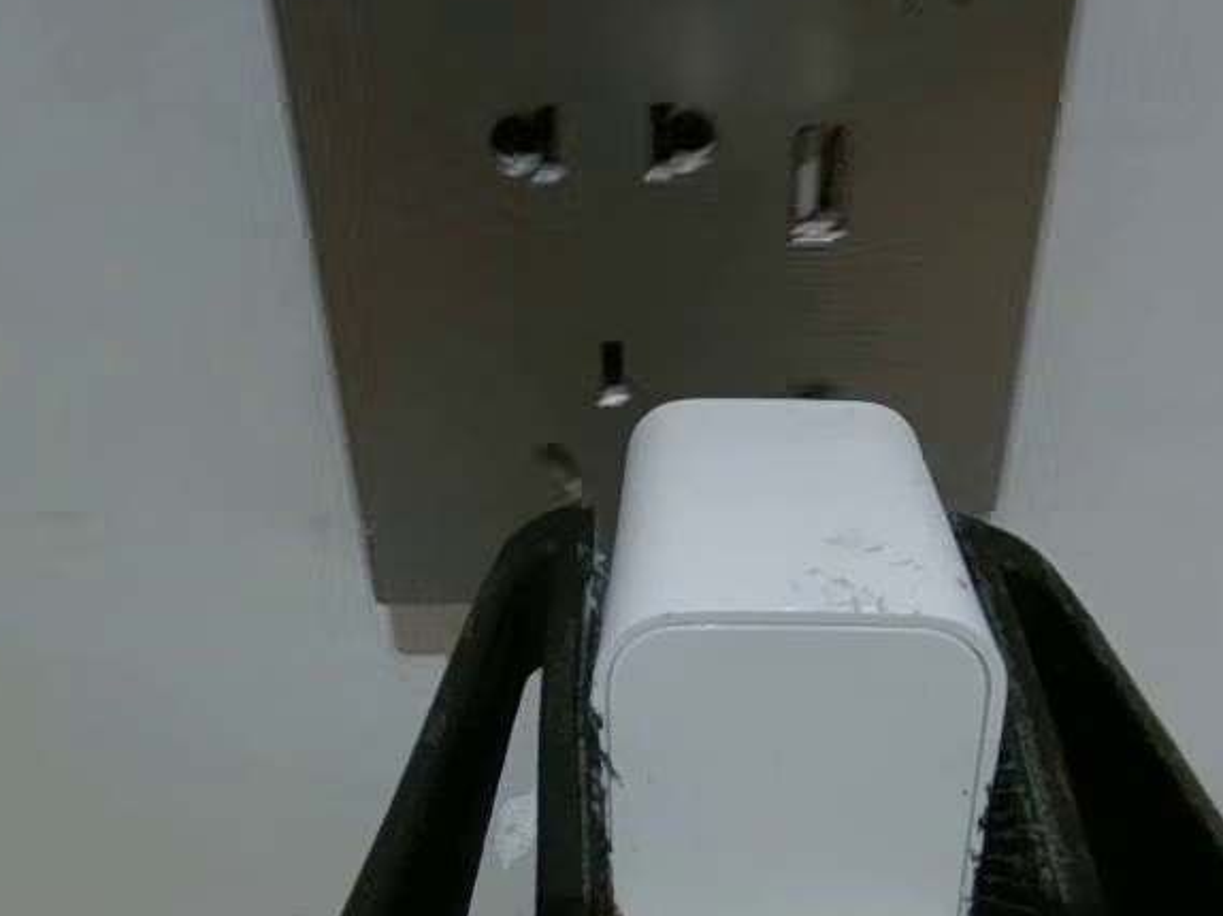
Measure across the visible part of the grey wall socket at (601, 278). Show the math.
Physical size ≈ 9.3 cm
Endpoints: (317, 289), (1037, 263)
Apparent size = sqrt((1037 - 317)^2 + (289 - 263)^2) = 720 px
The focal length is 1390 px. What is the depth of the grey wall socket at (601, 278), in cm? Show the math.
Depth = focal length * physical size / apparent size = 1390 * 9.3 / 720 = 18.0 cm
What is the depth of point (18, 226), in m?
0.184
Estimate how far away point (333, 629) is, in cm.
22.1
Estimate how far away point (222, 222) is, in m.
0.183
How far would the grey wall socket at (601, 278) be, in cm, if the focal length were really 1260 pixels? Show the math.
Depth = focal length * physical size / apparent size = 1260 * 9.3 / 720 = 16.3 cm
